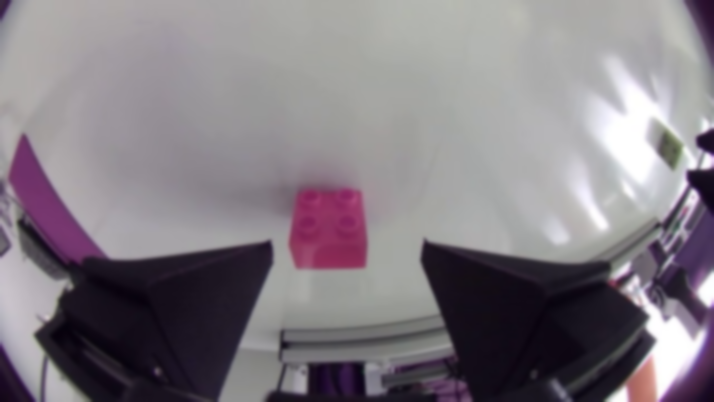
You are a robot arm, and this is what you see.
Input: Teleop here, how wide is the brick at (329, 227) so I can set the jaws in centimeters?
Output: 3.0
